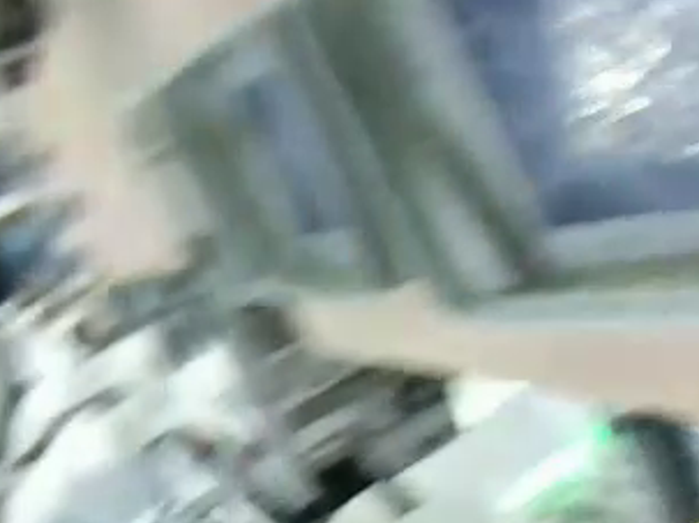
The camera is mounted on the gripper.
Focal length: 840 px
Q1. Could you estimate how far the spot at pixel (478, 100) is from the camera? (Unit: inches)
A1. 19.9 in, roughly.

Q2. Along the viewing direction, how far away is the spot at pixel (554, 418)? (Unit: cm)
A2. Close to 84.4 cm.

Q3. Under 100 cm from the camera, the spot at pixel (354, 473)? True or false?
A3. False.

